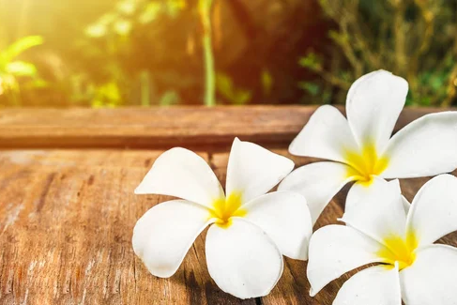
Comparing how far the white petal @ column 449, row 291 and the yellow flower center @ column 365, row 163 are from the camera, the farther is the yellow flower center.
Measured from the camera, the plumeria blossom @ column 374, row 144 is 30.3 centimeters away.
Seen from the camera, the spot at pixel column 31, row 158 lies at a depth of 38.5 centimeters.
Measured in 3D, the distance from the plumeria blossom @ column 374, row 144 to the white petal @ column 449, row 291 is 7.4 centimeters.
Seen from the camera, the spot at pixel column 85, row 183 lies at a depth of 36.1 centimeters.
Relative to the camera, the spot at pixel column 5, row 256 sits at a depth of 31.1 centimeters.
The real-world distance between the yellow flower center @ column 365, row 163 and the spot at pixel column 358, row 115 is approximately 1.9 centimeters.
